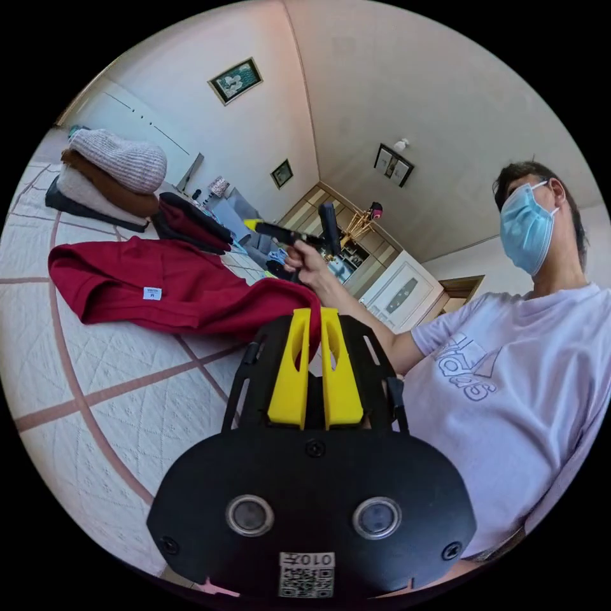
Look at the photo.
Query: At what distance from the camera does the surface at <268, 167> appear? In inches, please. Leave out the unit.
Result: 99.4
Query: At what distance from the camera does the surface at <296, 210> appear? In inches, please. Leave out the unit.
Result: 167.4
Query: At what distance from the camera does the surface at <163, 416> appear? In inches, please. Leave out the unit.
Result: 5.8
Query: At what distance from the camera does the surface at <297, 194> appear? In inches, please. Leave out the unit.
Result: 152.8
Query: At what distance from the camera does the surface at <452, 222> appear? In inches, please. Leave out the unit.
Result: 81.4
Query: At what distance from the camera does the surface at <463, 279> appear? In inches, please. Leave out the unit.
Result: 72.0
